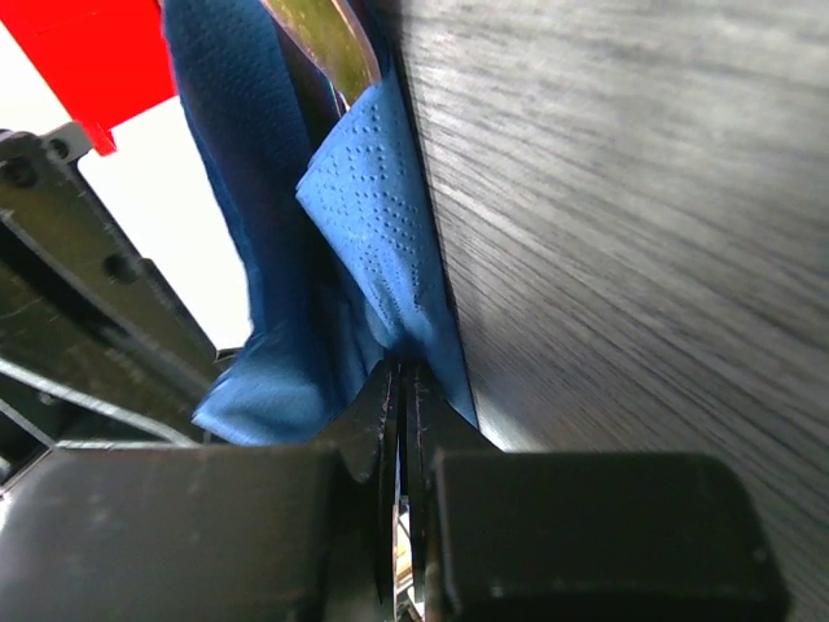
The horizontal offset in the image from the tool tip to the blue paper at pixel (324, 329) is 2.3 cm left.
